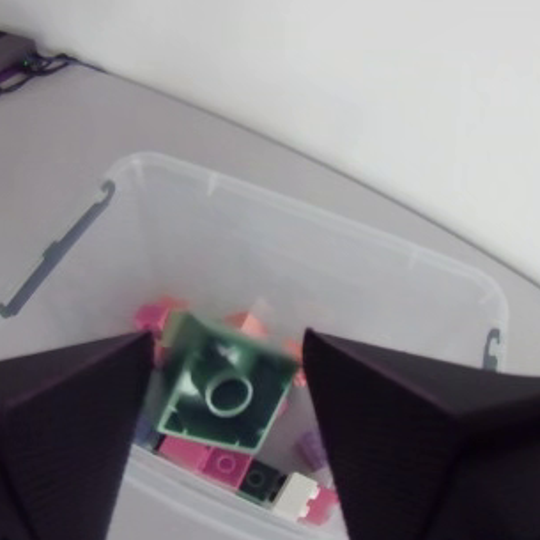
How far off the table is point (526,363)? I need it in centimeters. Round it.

It's 0 cm up.

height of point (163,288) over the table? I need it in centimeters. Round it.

It's 4 cm up.

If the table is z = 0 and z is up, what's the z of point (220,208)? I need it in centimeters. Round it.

It's 16 cm up.

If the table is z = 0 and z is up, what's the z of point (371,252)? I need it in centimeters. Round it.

Its height is 17 cm.

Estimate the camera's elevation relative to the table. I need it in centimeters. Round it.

It's 36 cm up.

